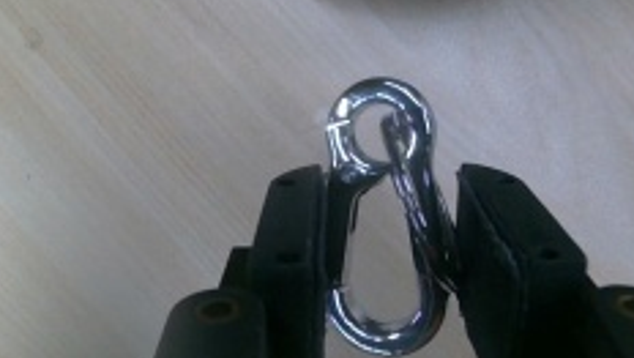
Depth of the silver metal snap hook from the viewer? I need it in centimetres. Return JSON. -> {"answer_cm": 17.7}
